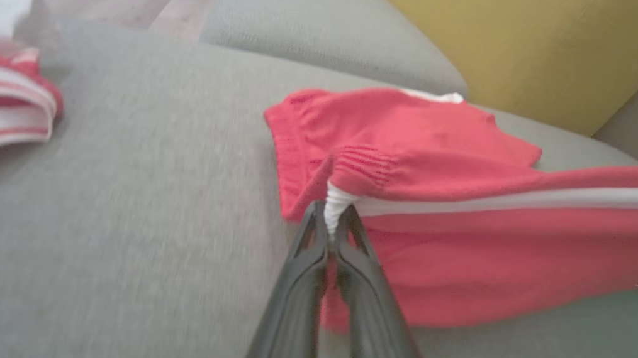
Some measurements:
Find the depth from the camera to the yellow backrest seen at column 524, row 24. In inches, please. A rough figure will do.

24 in

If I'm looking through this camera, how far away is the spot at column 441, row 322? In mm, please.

154 mm

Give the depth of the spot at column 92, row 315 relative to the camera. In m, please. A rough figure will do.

0.12 m

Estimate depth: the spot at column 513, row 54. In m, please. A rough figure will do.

0.61 m

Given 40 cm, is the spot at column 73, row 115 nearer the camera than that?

Yes

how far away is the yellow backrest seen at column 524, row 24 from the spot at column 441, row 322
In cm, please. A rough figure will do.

69 cm

